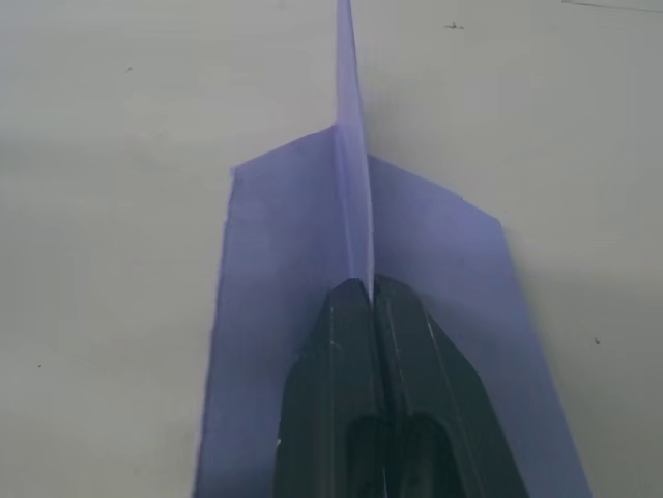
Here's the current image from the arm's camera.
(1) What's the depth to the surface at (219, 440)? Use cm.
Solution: 7.9 centimeters
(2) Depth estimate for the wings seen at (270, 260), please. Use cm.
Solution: 10.3 centimeters
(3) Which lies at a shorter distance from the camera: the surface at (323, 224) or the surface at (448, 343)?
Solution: the surface at (448, 343)
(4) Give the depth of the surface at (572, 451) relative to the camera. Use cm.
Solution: 8.4 centimeters
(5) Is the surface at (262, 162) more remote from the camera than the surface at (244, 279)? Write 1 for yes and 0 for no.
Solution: 1
